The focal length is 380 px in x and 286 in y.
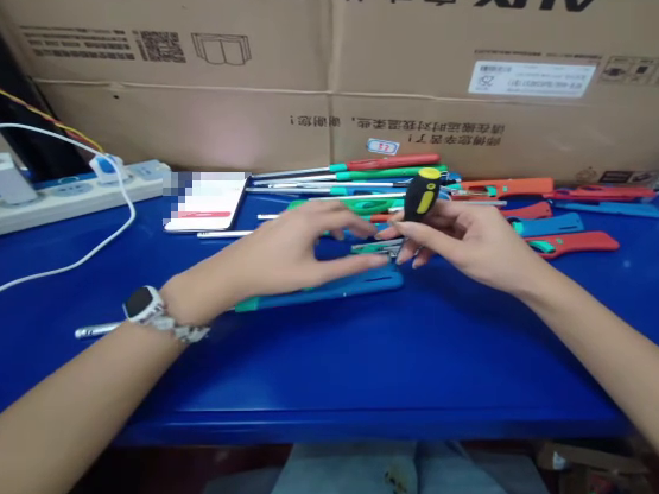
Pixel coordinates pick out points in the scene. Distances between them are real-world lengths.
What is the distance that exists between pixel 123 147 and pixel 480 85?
490 mm

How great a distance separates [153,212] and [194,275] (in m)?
0.287

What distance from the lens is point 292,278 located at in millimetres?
295

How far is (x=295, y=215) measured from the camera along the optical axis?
1.044 ft

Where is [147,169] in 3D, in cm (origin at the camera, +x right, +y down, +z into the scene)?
(-24.1, -14.0, 53.2)

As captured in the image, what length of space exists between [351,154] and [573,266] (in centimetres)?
35.0

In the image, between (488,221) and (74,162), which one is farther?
(74,162)

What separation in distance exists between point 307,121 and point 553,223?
35.6 cm

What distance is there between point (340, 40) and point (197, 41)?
0.157 meters

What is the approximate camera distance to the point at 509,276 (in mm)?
272

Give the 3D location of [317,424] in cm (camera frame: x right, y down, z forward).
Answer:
(-0.7, 24.2, 45.1)

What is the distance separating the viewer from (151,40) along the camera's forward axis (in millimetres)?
408

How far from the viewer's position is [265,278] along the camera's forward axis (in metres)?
0.292

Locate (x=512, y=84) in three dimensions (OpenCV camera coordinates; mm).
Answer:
(221, -258, 402)

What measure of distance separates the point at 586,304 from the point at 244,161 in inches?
18.48

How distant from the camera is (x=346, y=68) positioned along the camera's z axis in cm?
41.2

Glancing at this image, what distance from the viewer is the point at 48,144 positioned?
0.539m

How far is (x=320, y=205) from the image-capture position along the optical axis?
0.335 meters

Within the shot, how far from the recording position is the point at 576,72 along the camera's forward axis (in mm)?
379
